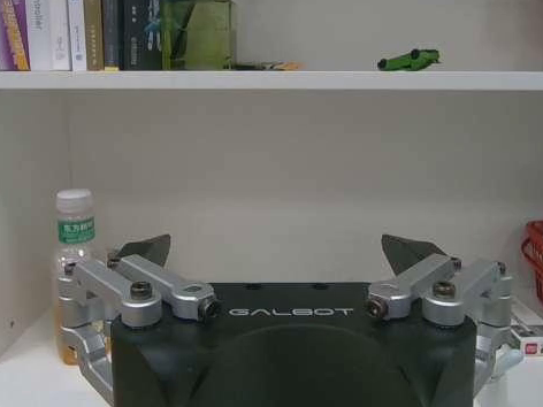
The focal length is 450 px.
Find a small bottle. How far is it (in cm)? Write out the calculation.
Pixel: (199, 23)
Opposite edges: (161, 22), (235, 22)
Size in pixels = 235 − 161 = 74 px
Actual size ≈ 9.4 cm
Depth = focal length × actual size / size in pixels = 450 × 9.4 / 74 = 57.2 cm
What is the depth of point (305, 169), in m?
0.725
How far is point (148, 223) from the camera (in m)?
0.751
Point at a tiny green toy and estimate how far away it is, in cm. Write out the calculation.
Pixel: (419, 59)
Opposite edges: (380, 59), (438, 59)
Size in pixels = 438 − 380 = 58 px
Actual size ≈ 7.7 cm
Depth = focal length × actual size / size in pixels = 450 × 7.7 / 58 = 59.7 cm
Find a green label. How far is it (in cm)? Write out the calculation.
Pixel: (71, 231)
Opposite edges: (59, 233), (93, 229)
Size in pixels = √((93 − 59)² + (233 − 229)²) = 34 px
Actual size ≈ 3.8 cm
Depth = focal length × actual size / size in pixels = 450 × 3.8 / 34 = 50.3 cm
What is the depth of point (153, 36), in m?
0.550
